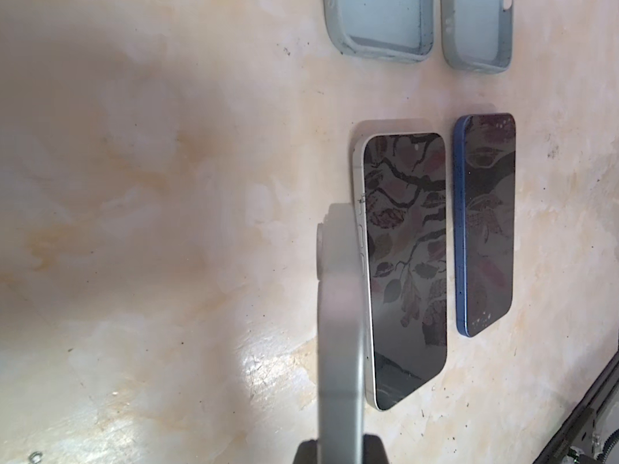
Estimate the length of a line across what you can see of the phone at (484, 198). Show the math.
Physical size ~ 14.5 cm
Opposite edges: (484, 114), (484, 329)
Size in pixels = 329 - 114 = 215 px
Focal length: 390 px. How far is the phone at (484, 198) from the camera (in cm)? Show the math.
Depth = focal length * physical size / size in pixels = 390 * 14.5 / 215 = 26.3 cm
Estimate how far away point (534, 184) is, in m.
0.346
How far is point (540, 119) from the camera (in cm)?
34.1
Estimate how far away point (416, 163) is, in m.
0.218
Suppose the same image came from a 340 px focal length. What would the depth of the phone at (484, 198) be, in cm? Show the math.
Depth = focal length * physical size / size in pixels = 340 * 14.5 / 215 = 22.9 cm
